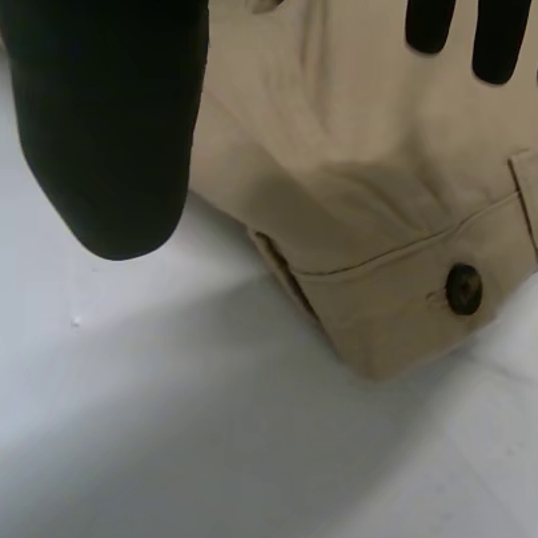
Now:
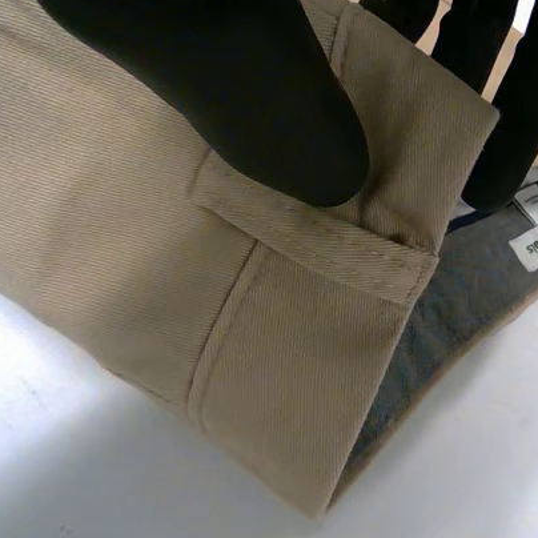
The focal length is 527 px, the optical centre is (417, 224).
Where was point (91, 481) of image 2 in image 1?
out of view
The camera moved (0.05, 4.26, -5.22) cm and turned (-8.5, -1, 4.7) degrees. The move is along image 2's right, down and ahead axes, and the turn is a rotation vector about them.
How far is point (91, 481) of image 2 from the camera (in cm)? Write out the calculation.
Same point in image 1: out of view, so can't triangulate
Depth: about 14.0 cm
